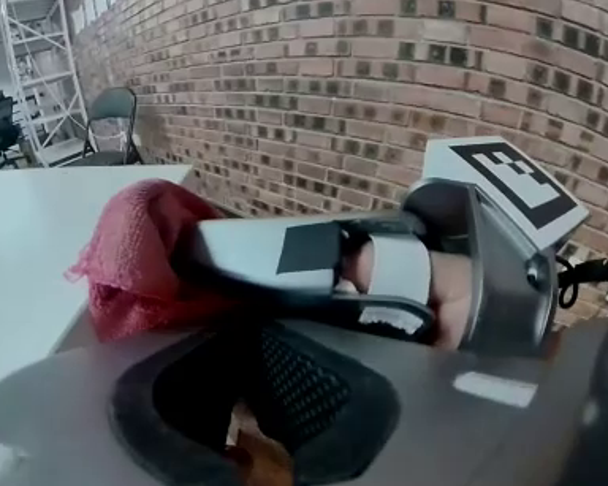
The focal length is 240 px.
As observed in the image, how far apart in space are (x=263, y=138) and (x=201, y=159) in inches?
17.94

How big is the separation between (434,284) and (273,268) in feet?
0.204

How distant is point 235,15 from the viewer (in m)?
0.608

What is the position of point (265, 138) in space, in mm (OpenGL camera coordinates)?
(-145, 422, -898)

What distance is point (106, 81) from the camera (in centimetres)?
114.5

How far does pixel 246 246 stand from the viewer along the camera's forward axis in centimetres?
9.5

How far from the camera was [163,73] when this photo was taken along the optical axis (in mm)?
900

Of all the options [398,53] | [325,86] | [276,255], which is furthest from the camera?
[325,86]

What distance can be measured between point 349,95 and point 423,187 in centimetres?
73.2

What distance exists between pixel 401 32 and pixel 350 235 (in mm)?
729

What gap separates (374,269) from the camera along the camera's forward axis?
91 millimetres

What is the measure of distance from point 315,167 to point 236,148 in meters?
0.392

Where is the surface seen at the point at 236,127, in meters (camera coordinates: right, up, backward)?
(-0.277, 0.500, -0.923)

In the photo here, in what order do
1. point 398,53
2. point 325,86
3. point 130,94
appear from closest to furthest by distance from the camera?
point 398,53 < point 325,86 < point 130,94

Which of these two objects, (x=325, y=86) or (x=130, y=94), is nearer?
(x=325, y=86)

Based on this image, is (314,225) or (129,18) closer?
(314,225)

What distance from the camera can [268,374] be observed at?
101 mm

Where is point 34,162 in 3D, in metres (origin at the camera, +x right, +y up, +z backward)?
(-3.587, 0.936, -1.791)

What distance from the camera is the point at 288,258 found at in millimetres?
89

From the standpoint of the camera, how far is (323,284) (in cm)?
8.4

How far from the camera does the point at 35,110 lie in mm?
1398

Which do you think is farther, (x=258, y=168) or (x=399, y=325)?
(x=258, y=168)

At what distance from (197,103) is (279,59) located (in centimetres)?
51.1
